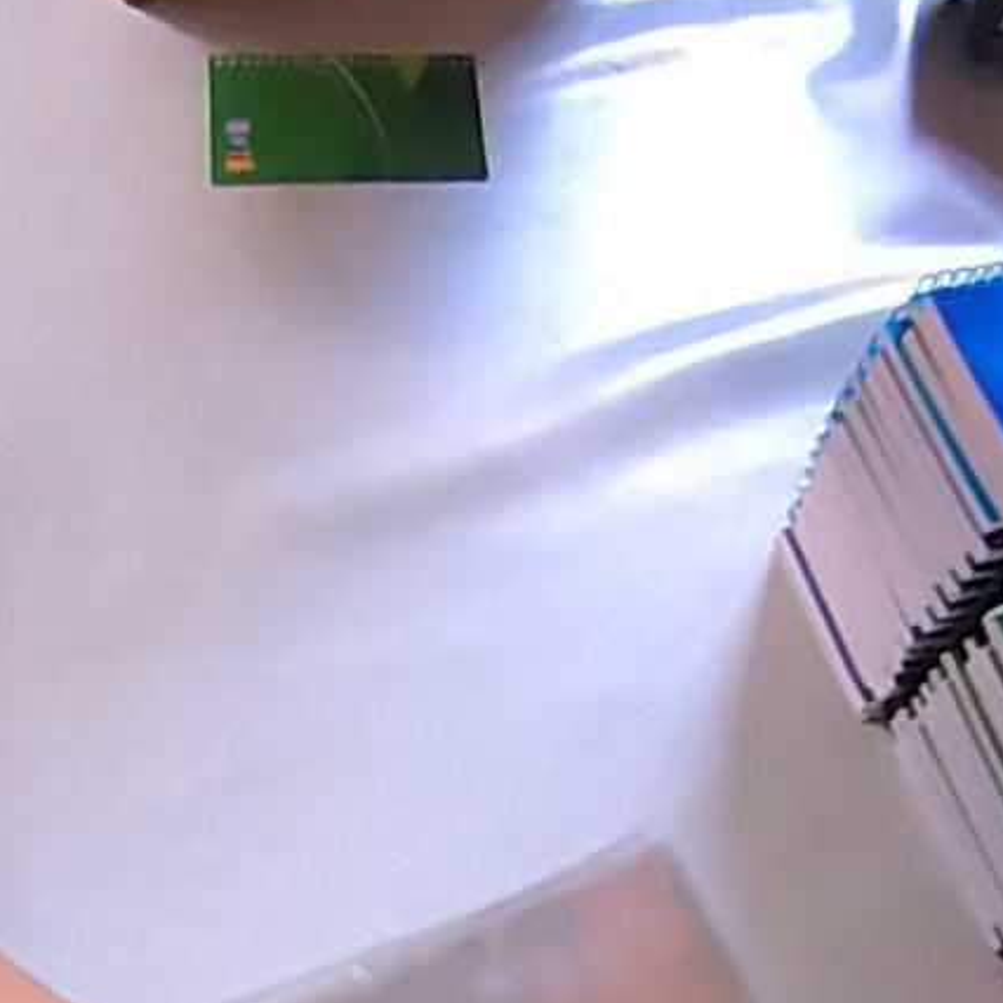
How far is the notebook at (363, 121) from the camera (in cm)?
66.6
